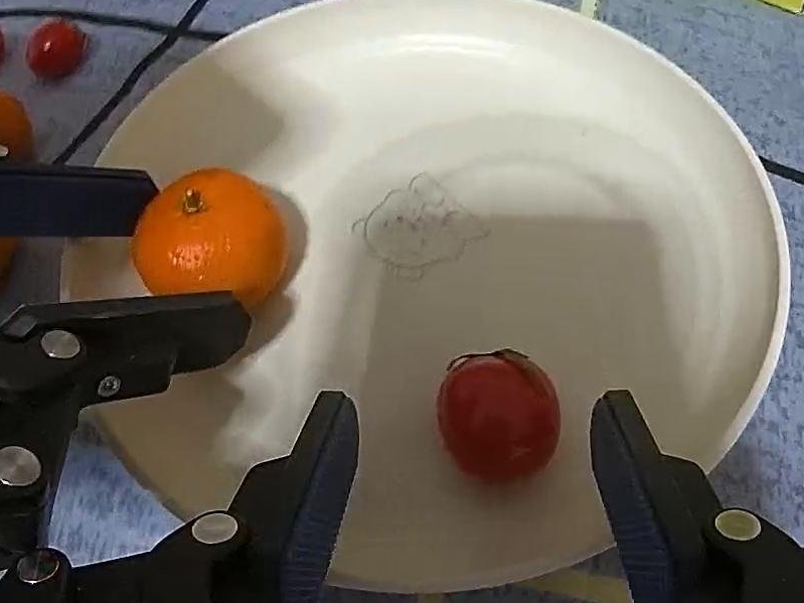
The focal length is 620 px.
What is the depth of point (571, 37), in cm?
20.3
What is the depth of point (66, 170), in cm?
12.8
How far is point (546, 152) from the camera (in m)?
0.19
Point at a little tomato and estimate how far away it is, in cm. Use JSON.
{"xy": [499, 418], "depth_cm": 11.7}
